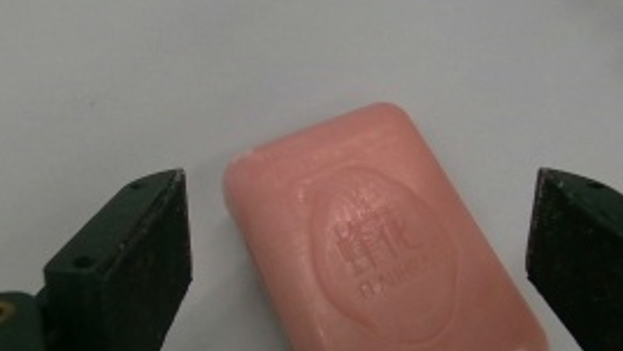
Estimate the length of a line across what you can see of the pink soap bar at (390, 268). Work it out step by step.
True span ≈ 4.9 cm
Edge pixels: (283, 322), (475, 226)
Span in pixels = √((475 - 283)² + (322 - 226)²) = 215 px
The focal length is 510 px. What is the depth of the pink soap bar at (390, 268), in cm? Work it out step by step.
Depth = focal length × true span / span in pixels = 510 × 4.9 / 215 = 11.6 cm
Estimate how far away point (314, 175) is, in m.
0.122
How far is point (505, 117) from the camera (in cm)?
16.5
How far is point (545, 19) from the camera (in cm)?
18.4
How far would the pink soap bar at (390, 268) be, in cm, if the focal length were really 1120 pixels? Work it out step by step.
Depth = focal length × true span / span in pixels = 1120 × 4.9 / 215 = 25.5 cm
